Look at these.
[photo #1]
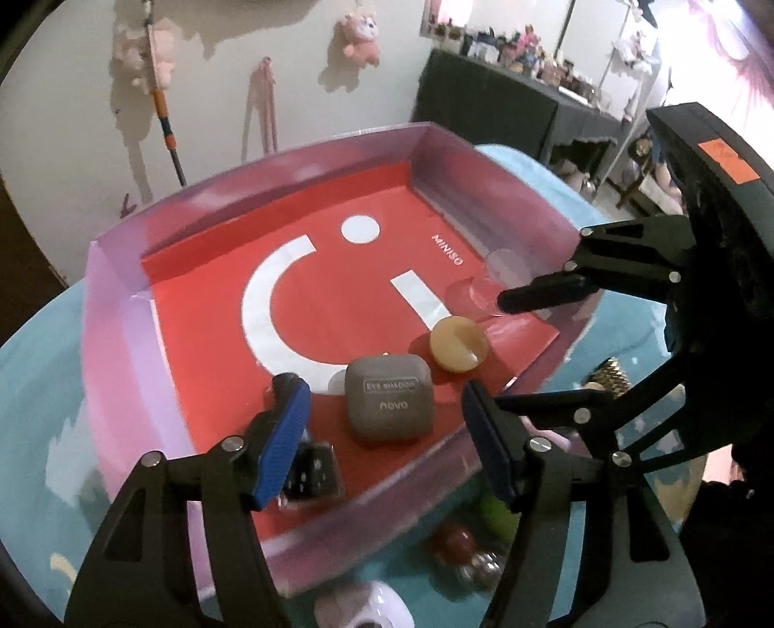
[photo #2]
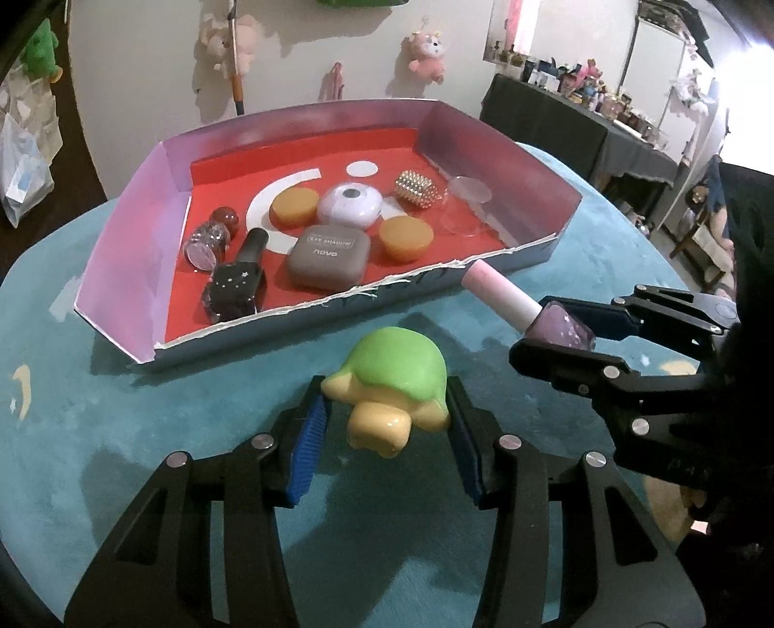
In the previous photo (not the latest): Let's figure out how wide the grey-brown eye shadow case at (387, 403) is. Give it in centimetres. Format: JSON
{"value_cm": 4.8}
